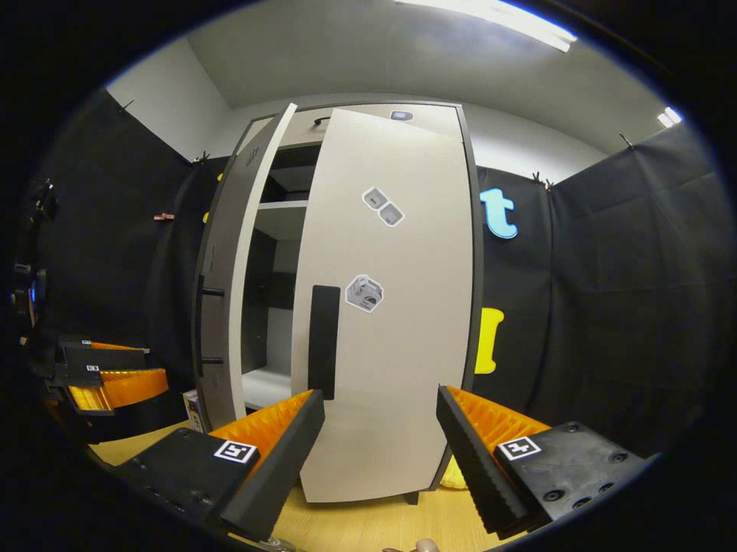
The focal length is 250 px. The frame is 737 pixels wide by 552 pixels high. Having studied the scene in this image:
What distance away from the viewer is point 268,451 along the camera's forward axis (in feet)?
0.23

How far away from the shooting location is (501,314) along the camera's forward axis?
2.895 feet

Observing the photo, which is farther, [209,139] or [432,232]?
[209,139]

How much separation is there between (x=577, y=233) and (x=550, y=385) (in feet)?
2.56

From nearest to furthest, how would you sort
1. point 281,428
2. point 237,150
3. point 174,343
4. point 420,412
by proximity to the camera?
point 281,428 < point 420,412 < point 237,150 < point 174,343

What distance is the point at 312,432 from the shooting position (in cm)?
11.2

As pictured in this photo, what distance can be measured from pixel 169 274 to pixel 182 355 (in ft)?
1.03

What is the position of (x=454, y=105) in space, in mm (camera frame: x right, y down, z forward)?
(193, -448, 409)

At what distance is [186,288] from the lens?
0.66 m

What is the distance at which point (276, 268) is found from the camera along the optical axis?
2.257 ft

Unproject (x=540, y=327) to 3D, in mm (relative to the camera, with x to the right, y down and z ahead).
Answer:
(753, 254, 868)

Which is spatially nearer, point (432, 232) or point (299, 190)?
point (432, 232)

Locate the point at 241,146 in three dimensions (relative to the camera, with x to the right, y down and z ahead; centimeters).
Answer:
(-30.8, -35.5, 45.8)

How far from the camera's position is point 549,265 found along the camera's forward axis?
90.7 cm

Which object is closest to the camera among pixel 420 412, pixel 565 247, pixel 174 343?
pixel 420 412

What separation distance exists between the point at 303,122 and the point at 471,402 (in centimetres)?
62.6

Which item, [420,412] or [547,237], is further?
[547,237]

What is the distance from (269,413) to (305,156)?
0.56 m

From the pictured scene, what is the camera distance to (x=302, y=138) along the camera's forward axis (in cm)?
44.1

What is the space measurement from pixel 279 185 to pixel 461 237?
57.8 centimetres

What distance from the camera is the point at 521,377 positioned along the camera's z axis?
836 millimetres

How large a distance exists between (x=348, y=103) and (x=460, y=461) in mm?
678

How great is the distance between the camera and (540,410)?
0.74 m
